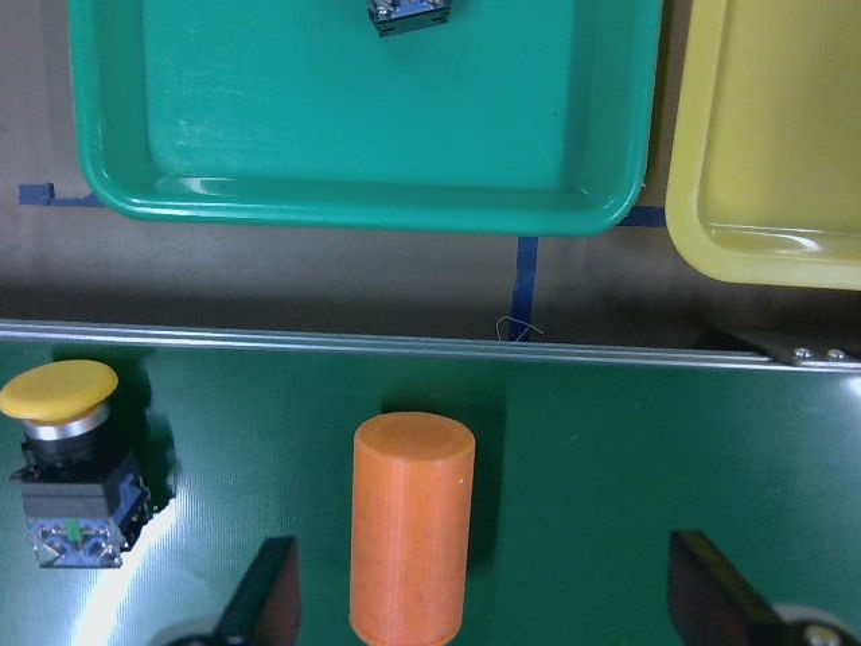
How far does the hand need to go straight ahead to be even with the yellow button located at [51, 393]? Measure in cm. ~6.9 cm
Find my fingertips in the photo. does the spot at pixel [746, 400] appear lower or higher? higher
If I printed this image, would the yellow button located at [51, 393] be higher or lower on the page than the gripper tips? higher
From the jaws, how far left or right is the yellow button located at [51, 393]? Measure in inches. 5.9 in to the left
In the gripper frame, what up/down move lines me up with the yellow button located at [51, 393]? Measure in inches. 1.0 in up
